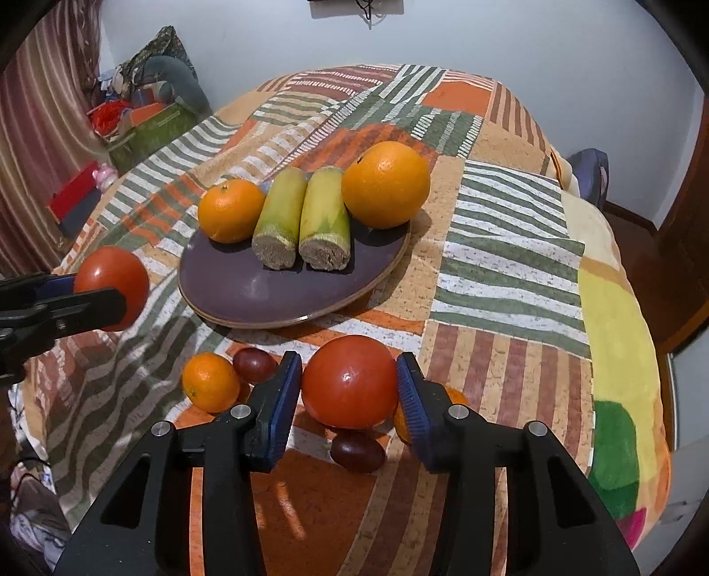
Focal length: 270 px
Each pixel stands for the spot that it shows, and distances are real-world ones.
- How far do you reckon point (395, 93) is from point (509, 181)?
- 30.8 centimetres.
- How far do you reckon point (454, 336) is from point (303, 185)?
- 17.8 centimetres.
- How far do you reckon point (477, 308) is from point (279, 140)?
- 31.2 centimetres.
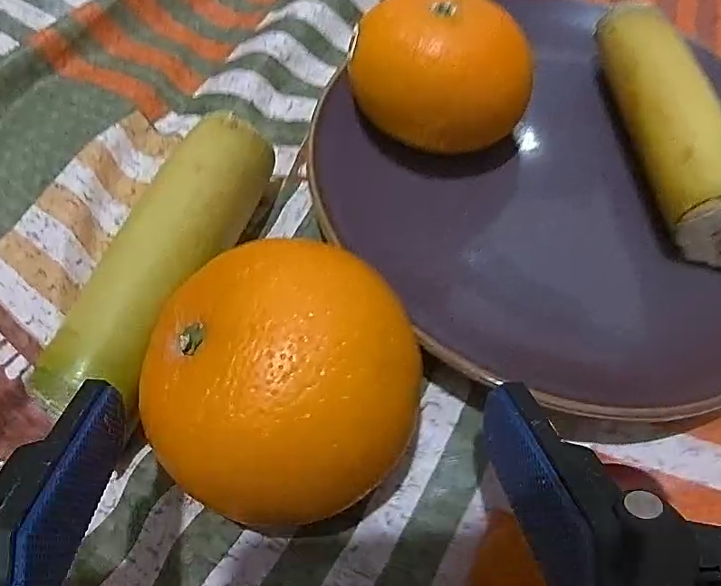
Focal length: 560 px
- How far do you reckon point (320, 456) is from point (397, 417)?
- 1.8 centimetres.
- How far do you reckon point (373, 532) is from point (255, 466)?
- 4.6 centimetres.
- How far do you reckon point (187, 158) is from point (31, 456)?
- 10.9 centimetres.
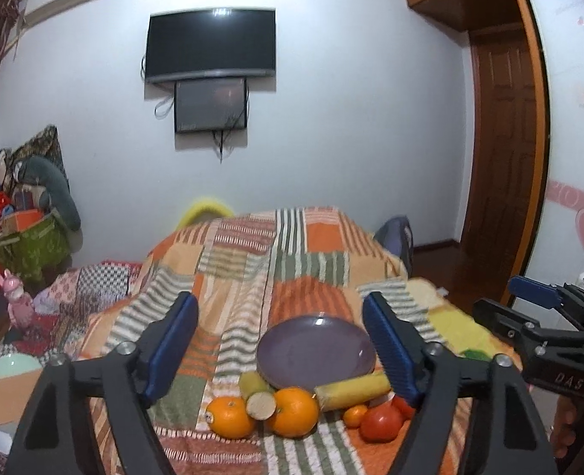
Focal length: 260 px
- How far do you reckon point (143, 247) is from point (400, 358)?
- 166.1 centimetres.
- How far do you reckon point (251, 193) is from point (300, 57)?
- 88.2 centimetres.
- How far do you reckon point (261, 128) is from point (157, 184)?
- 68.1 centimetres.
